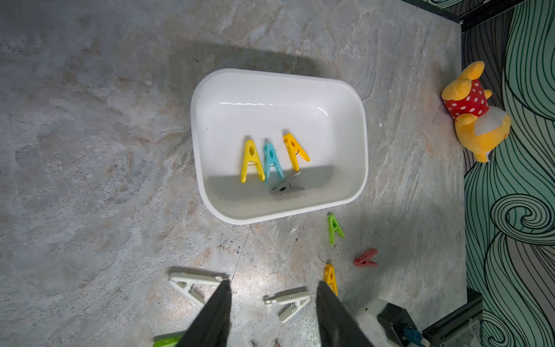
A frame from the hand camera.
1. need distance the spot at (160, 94) to the spot at (248, 175)
(Unit: mm)
149 mm
2. How far off is the spot at (188, 167) from whoever took this picture in mm?
259 mm
3. What's the as-the-crow-flies distance from the spot at (133, 279) to the spot at (125, 162) in mm?
133 mm
4. Distance from camera: which is greater, the spot at (352, 150) or the spot at (133, 279)?
The spot at (352, 150)
5. Looking at this photo, what's the depth of the spot at (248, 175) in mm?
289 mm
6. is the camera less than 130 mm away from the spot at (160, 94)
Write 1 for yes and 0 for no.
0
7. What's the z-distance of the spot at (125, 162) from the camera in mm?
233 mm
8. Any idea how far the spot at (352, 150) is from the spot at (188, 167) in mm?
253 mm
